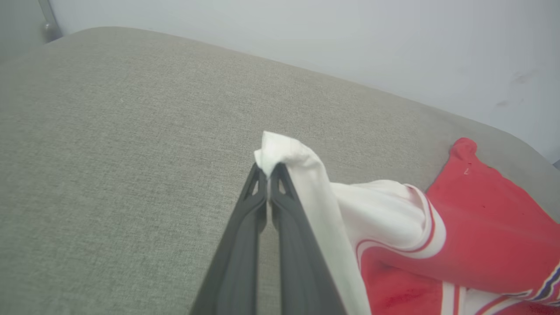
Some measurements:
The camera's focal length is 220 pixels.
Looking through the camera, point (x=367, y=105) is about 38 cm away.
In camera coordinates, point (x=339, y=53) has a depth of 60 cm.
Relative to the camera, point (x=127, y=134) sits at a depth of 21 cm.
